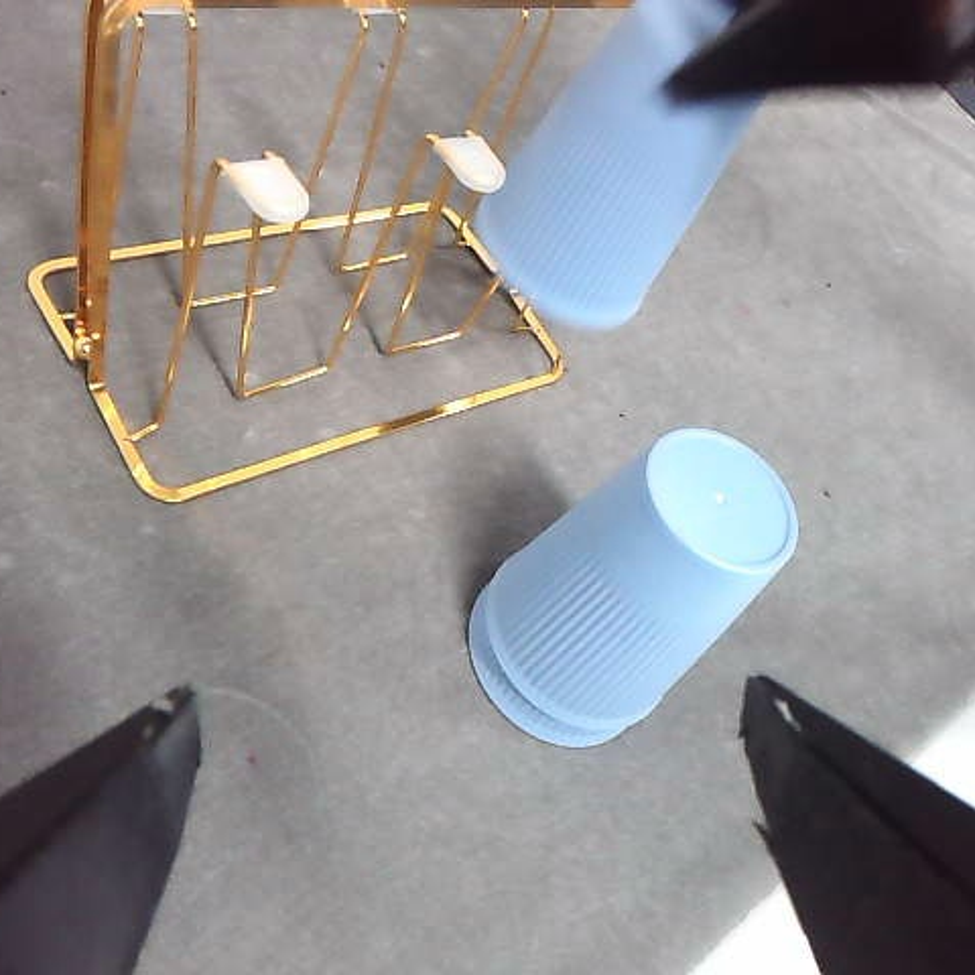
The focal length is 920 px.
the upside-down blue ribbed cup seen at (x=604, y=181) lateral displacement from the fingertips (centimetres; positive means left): -3.4
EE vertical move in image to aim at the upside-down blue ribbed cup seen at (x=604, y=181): up
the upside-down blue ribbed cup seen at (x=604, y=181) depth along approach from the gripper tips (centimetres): 15.6
